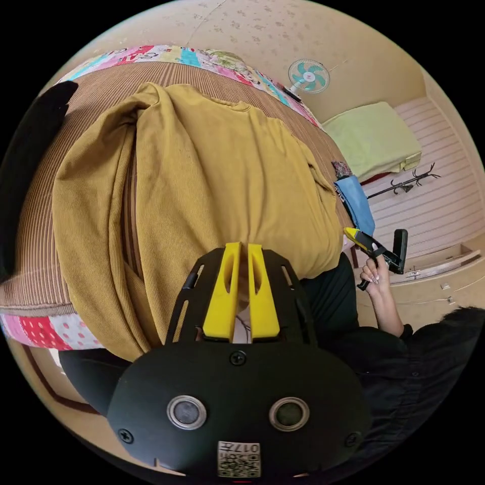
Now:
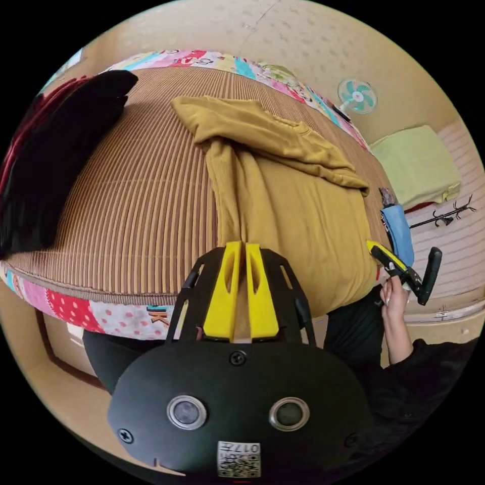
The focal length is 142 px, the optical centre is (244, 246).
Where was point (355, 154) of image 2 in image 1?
[305, 133]
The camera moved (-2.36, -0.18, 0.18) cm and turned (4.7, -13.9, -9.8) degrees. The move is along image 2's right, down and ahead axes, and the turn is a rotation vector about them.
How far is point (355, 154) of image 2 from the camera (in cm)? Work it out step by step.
Same point in image 1: (305, 133)
Lens distortion: too large to triangulate
Depth by eye ≈ 44.5 cm
